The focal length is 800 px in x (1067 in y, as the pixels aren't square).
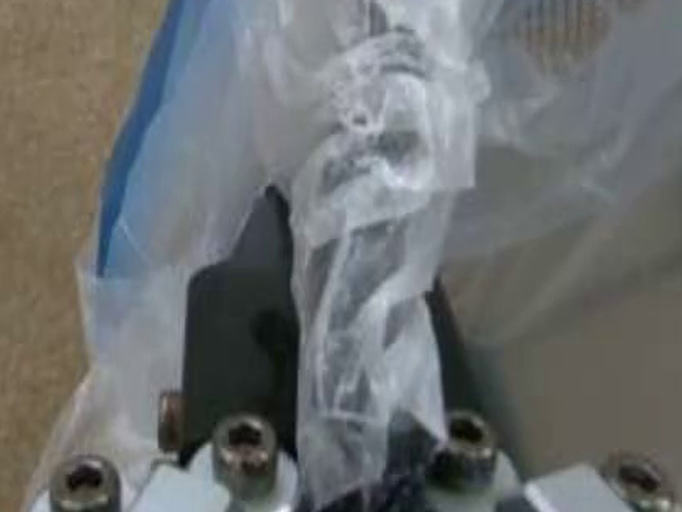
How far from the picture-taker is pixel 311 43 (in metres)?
0.120

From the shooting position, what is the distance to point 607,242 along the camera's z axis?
0.245m

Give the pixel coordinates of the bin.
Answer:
[393,138]

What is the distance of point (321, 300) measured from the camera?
108 millimetres

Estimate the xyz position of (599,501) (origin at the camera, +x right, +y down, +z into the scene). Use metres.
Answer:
(0.028, 0.020, 0.090)

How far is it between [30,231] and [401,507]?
31.9 centimetres

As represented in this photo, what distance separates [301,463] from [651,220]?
0.167 metres

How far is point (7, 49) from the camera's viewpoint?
0.398 metres

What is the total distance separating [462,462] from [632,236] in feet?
0.519

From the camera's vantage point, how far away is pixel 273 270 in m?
0.121

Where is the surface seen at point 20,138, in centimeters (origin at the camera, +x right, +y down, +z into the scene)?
(-16.3, -4.5, 38.6)

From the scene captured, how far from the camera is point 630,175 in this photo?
0.233 metres

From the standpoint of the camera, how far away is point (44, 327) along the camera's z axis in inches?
14.33

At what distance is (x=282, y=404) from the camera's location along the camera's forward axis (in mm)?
108
